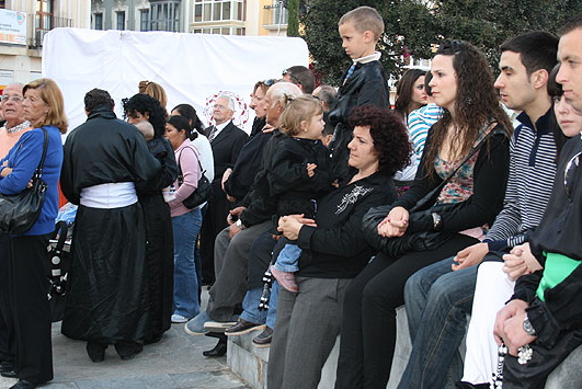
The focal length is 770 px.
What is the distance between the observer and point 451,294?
3504 millimetres

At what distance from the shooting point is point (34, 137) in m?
5.69

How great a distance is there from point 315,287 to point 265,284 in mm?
941

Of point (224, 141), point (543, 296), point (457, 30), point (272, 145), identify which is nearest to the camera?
point (543, 296)

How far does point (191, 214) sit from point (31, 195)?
2100 mm

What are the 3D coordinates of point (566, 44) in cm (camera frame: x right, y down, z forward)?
(103, -56, 288)

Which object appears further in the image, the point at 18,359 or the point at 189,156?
the point at 189,156

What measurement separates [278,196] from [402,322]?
125 cm

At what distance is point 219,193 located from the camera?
8.53 metres

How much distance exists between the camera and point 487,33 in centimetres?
2316

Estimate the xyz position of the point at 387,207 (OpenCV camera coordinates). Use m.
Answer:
(0.52, 0.07, 4.19)

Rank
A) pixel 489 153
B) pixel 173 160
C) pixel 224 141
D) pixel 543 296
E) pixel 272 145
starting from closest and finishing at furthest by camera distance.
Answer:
pixel 543 296, pixel 489 153, pixel 272 145, pixel 173 160, pixel 224 141

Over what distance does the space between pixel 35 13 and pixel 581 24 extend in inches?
1420

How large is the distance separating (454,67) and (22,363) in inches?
149

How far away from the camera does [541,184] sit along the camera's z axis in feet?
12.3

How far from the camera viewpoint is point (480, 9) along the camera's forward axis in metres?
23.8

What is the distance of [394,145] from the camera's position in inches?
171

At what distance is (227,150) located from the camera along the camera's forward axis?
26.7 feet

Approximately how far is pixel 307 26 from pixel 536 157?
22.1 meters

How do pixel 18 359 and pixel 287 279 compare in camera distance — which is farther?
pixel 18 359

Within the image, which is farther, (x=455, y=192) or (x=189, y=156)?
(x=189, y=156)

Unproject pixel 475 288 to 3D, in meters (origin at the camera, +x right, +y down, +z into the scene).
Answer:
(0.83, 0.43, 3.47)

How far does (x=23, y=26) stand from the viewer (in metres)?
35.0
